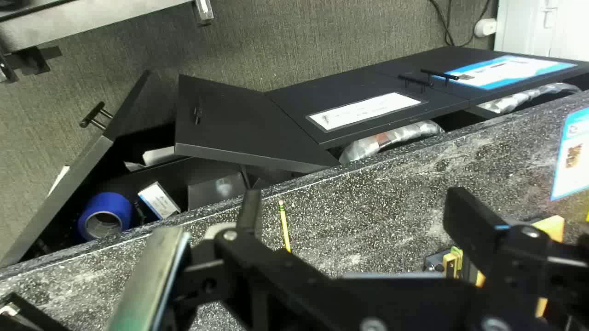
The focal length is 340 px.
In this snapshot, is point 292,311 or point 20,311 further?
point 20,311

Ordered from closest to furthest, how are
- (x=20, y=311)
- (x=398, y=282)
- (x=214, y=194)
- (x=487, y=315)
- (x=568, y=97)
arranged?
1. (x=487, y=315)
2. (x=398, y=282)
3. (x=20, y=311)
4. (x=568, y=97)
5. (x=214, y=194)

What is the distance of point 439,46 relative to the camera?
1405 mm

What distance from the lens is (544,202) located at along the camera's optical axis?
0.697m

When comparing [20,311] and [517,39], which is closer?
[20,311]

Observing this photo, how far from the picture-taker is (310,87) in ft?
3.871

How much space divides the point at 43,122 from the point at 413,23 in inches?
55.92

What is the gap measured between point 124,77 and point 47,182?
50.2 centimetres

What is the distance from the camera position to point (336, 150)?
741 millimetres

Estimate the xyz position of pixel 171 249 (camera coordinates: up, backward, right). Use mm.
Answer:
(-26, -104, -38)

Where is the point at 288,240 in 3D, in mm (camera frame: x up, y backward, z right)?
(-121, -554, -11)

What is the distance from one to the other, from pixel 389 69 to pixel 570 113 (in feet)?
2.104

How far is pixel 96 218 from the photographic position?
33.31 inches

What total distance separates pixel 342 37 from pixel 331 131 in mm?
676

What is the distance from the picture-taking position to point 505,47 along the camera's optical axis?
132.9 cm

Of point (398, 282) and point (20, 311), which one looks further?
point (20, 311)

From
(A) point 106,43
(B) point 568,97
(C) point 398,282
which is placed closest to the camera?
(C) point 398,282

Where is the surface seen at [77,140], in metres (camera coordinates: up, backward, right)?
(0.097, -1.239, -0.798)

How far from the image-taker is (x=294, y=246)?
0.563m

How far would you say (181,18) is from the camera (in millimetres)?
1163

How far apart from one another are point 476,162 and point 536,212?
228 mm

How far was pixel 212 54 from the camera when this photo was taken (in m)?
1.223

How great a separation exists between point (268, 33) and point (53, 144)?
0.877m
